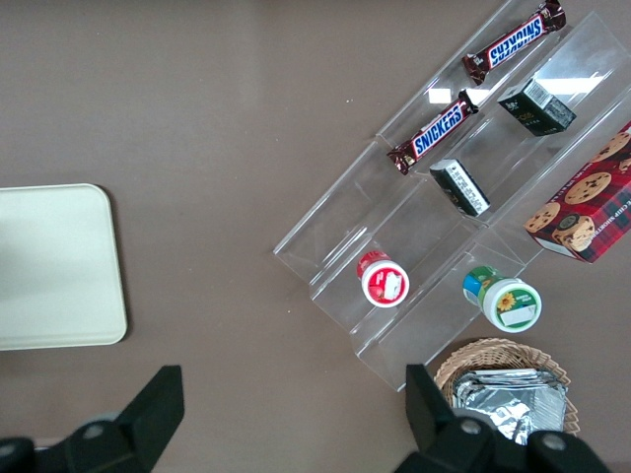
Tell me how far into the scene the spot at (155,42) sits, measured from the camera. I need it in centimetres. 56.8 centimetres from the camera.
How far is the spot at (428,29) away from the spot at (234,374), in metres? Around 0.609 metres, point to point.
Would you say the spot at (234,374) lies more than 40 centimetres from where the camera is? yes
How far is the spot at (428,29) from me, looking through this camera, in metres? That's 0.558 metres.
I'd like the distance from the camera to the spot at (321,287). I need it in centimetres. About 57.1 centimetres.
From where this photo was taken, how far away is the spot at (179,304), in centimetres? Depth: 63.2 centimetres.
